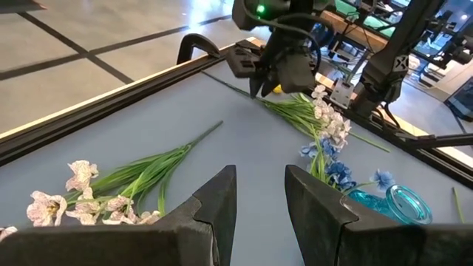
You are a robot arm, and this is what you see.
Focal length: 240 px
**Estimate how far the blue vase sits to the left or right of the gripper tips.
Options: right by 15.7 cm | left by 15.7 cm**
right by 15.7 cm

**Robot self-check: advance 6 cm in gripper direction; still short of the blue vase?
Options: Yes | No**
Yes

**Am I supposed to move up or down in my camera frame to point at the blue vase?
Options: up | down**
down

